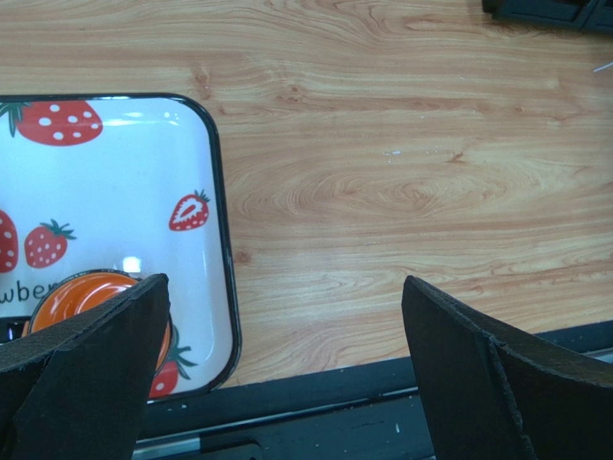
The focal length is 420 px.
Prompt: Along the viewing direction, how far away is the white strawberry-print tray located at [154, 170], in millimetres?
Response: 366 millimetres

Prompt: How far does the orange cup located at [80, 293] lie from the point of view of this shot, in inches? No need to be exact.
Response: 10 inches

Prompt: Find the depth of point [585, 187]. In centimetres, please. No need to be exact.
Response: 52 centimetres

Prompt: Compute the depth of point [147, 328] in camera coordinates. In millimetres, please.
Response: 123 millimetres

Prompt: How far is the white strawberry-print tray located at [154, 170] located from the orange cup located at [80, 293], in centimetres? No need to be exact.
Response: 14 centimetres

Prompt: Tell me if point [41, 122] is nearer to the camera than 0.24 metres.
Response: no

